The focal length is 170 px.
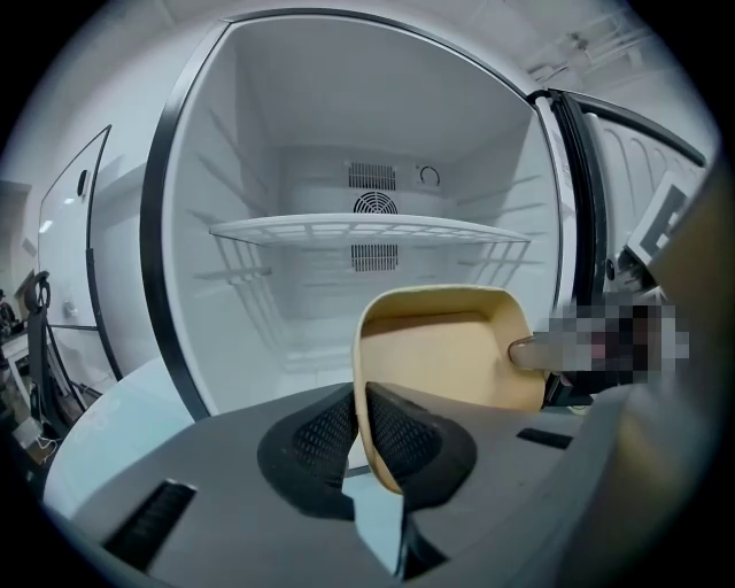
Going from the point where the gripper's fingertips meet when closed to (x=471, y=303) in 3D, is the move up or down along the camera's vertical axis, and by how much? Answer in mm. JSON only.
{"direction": "up", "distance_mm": 44}

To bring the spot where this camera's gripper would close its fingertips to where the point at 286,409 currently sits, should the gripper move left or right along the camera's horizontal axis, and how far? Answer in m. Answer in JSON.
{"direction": "left", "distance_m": 0.046}

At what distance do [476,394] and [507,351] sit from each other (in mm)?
54

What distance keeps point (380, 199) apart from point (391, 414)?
31.1 centimetres

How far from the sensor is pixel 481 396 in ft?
0.46

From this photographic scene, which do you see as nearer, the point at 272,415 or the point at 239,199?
the point at 272,415

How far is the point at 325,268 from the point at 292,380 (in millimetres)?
194

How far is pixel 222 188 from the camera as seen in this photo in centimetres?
10.3

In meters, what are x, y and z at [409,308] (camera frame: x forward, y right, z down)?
(0.137, 0.033, 0.012)

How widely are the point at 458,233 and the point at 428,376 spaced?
0.15 metres

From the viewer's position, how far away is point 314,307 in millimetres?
297

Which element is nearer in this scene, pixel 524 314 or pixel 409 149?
pixel 524 314

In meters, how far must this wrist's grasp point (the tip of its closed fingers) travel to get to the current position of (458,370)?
0.08

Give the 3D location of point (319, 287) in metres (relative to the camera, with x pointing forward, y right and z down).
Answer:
(0.293, -0.083, -0.011)

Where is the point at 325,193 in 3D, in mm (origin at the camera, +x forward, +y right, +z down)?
(263, -71, -169)

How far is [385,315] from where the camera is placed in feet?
0.45

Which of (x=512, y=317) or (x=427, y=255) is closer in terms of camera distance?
(x=512, y=317)

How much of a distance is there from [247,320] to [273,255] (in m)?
0.13

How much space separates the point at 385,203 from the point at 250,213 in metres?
0.22

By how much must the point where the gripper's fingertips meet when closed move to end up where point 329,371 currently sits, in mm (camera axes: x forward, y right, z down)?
(171, -75, 81)

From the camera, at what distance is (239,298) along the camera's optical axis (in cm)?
14.1

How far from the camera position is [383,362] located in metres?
0.13

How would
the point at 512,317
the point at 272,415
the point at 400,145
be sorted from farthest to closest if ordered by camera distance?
the point at 400,145
the point at 512,317
the point at 272,415

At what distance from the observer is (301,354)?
0.30 m

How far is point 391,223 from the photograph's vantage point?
130mm

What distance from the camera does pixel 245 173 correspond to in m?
0.14

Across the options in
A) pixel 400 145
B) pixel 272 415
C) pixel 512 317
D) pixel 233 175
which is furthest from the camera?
pixel 400 145
